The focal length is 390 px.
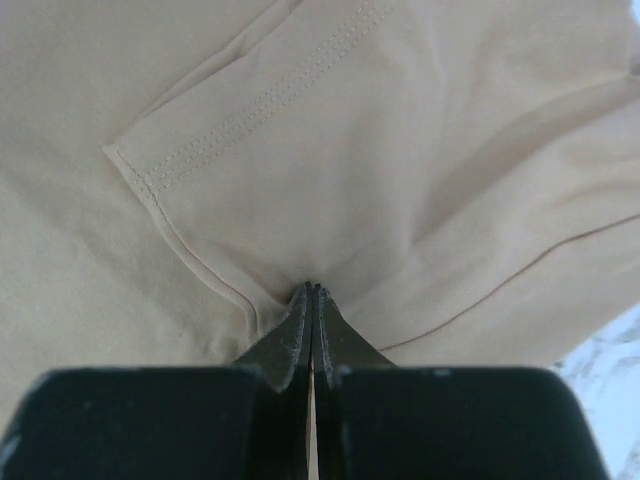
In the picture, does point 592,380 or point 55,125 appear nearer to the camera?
point 55,125

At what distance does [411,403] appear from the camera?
0.105ft

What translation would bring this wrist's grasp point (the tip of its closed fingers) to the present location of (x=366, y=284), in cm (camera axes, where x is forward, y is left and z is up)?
(0.6, -2.1, 0.4)

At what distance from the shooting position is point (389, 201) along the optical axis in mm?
149

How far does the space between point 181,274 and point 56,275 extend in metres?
0.039

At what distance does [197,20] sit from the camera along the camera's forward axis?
0.412 ft

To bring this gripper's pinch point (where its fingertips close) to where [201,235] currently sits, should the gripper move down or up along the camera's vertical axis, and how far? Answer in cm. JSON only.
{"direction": "up", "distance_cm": 2.3}

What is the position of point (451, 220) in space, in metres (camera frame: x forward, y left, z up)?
(0.159, -0.054, 0.008)

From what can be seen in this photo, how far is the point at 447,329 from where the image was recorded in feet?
0.549

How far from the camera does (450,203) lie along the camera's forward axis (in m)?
0.161

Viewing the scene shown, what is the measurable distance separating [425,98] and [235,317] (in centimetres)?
10.8

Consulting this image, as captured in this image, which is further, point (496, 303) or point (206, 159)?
point (496, 303)

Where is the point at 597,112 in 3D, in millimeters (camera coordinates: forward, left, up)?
(163, -118, 54)

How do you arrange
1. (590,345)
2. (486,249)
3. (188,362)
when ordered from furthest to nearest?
(590,345), (486,249), (188,362)

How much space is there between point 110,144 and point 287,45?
0.219 ft

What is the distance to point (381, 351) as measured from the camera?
0.163 metres

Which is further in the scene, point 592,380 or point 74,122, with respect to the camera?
point 592,380

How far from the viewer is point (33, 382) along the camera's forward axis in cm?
12.9

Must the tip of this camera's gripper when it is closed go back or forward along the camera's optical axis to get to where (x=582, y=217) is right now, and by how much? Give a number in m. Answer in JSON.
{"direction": "forward", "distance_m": 0.026}

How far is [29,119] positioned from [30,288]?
0.174 ft

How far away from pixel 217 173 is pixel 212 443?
113mm

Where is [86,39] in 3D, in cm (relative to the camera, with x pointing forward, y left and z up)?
(11.9, 7.1, 6.2)

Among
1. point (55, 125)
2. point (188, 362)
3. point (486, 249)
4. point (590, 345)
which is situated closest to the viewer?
point (55, 125)

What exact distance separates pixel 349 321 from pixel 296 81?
92 millimetres

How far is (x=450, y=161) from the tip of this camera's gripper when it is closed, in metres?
0.078

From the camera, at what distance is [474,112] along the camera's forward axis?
0.156 m

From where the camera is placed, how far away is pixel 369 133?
142 mm
